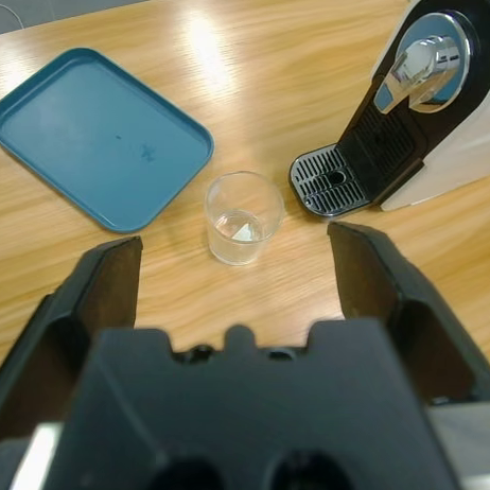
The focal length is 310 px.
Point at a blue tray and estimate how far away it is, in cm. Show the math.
Location: (102, 138)
Opposite edges: (57, 189), (140, 81)
Span in pixels = sqrt((140 - 57)^2 + (189 - 81)^2) = 136 px
Real span ≈ 17.3 cm
Distance = focal length * real span / span in pixels = 310 * 17.3 / 136 = 39.4 cm
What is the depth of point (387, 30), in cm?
47.1
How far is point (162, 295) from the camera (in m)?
0.334
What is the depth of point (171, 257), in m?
0.346
